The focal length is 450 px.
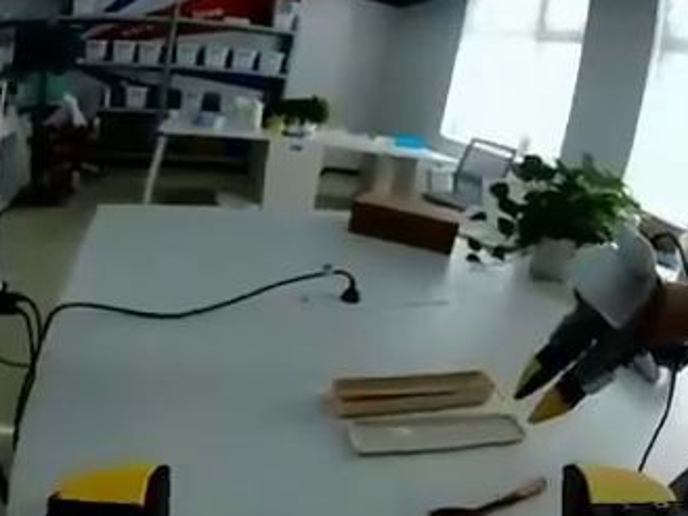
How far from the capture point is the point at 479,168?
349.4 centimetres

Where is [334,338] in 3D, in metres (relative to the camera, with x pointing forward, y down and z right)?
(0.702, 0.129, -0.016)

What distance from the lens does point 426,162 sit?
12.274 feet

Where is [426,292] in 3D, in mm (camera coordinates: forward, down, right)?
(932, 74, 176)

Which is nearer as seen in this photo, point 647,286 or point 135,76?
point 647,286

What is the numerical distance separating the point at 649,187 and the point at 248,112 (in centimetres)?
309.2

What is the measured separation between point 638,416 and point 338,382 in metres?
0.499

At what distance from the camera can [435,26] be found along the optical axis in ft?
16.014

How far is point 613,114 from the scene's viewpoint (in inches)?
101.35

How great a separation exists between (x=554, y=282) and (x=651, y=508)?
1.181 meters

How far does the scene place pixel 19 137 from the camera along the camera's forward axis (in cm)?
331.9

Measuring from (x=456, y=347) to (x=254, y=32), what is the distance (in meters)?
5.742

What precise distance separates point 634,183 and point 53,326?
10.206ft

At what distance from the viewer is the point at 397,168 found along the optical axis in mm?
3913

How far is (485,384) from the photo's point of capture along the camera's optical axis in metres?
0.605

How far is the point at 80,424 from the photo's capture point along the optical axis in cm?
42.0

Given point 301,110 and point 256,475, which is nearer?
point 256,475

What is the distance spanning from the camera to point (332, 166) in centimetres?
515.2

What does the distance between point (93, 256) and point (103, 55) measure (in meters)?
5.464

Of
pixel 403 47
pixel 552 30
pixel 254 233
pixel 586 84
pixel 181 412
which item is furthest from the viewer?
pixel 403 47

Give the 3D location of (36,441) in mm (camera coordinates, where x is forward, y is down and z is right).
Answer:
(374, 199, -347)

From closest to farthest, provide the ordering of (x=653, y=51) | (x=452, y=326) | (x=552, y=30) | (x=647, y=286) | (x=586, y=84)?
(x=647, y=286), (x=452, y=326), (x=653, y=51), (x=586, y=84), (x=552, y=30)

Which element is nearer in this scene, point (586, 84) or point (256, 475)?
point (256, 475)
